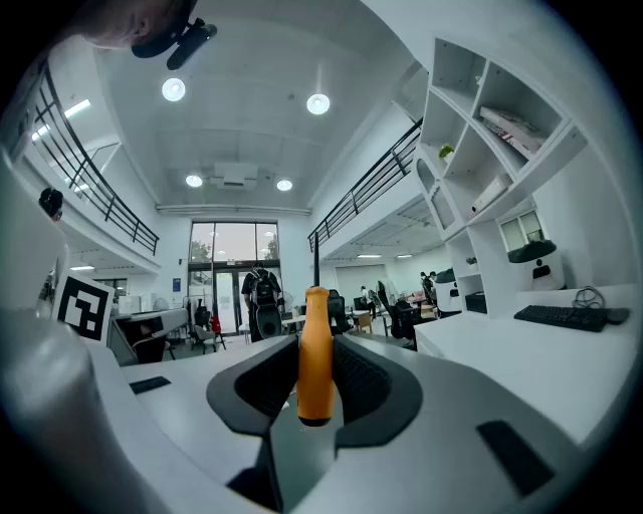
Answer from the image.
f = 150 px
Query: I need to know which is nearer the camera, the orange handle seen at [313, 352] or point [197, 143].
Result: orange handle seen at [313, 352]
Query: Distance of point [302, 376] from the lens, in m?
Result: 0.091
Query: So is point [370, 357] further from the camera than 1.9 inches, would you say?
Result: Yes
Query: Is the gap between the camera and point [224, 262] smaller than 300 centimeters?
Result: No
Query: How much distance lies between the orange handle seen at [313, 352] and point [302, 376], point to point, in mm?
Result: 19
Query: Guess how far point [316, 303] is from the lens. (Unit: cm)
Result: 11.5
